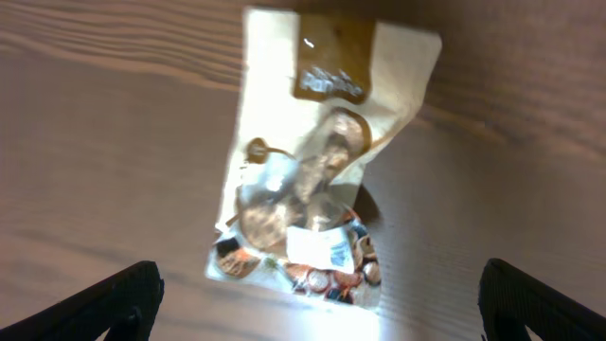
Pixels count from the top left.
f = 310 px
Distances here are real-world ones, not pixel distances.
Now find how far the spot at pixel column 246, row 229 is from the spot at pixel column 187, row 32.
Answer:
18.7 centimetres.
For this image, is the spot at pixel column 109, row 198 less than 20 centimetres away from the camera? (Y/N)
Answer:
N.
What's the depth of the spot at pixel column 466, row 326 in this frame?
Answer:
27.9 centimetres.
